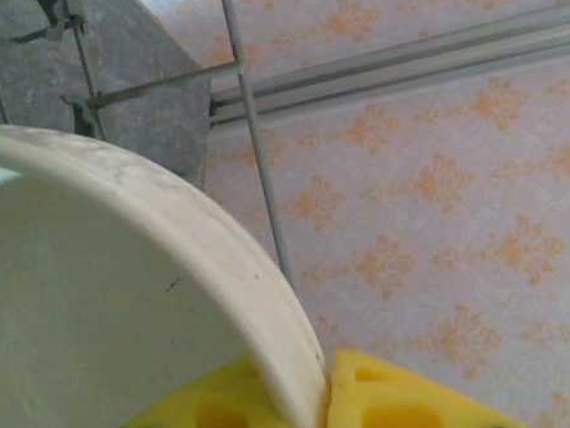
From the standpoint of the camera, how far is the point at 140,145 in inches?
16.17

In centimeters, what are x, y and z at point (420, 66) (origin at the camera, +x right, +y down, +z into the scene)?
(13.2, -14.4, 47.5)

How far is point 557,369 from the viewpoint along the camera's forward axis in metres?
0.376

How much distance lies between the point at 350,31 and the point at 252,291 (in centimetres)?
44.6

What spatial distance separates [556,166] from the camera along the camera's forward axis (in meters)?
0.419

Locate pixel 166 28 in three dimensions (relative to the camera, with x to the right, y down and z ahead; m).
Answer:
(-0.111, -0.175, 0.471)

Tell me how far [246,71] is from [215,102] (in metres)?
0.348

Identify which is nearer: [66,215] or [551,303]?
[66,215]

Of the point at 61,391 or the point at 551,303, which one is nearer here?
the point at 61,391

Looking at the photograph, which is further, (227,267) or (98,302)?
(98,302)

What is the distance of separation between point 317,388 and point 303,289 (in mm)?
412

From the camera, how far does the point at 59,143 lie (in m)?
0.073

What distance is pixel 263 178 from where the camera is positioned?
0.763 feet

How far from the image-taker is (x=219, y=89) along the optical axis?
0.554 metres

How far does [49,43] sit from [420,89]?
13.09 inches

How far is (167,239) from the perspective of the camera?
0.064m

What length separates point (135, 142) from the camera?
0.405 m

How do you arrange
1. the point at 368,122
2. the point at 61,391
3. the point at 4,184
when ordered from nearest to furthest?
1. the point at 4,184
2. the point at 61,391
3. the point at 368,122

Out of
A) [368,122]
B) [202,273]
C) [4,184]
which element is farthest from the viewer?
[368,122]

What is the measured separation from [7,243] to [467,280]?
1.252 feet

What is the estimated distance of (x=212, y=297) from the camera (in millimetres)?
64

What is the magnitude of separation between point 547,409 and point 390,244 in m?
0.179

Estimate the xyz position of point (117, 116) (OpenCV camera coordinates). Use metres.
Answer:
(-0.127, -0.075, 0.389)
